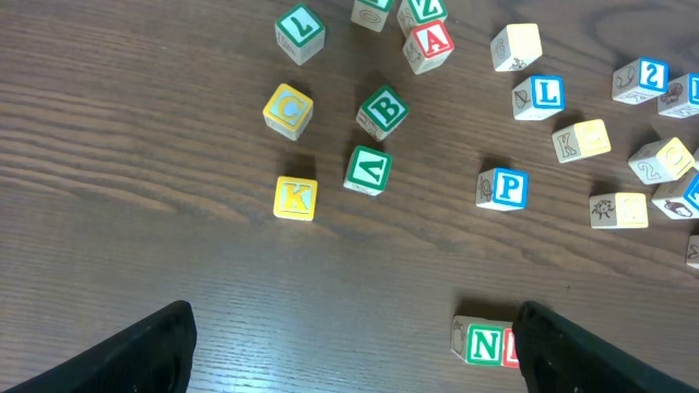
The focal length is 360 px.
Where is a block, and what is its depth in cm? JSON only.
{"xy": [639, 80], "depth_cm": 32.1}
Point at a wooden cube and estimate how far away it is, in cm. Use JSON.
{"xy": [516, 44], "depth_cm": 30.8}
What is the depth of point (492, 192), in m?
0.291
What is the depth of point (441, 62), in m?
0.319
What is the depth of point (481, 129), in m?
0.327
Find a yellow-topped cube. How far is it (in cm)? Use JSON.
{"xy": [287, 112], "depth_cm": 27.5}
